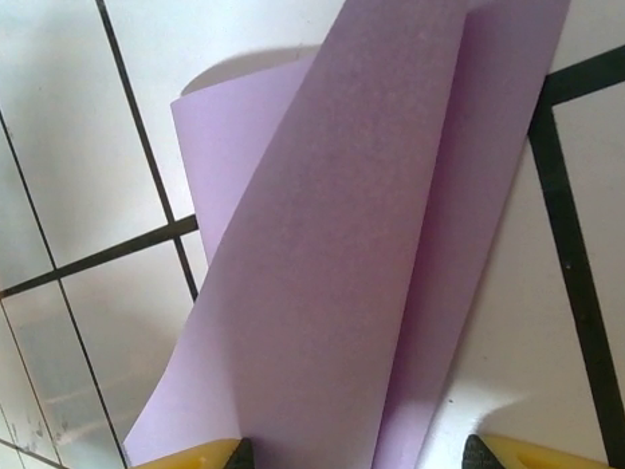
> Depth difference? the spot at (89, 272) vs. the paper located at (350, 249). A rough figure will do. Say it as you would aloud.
Ten centimetres.
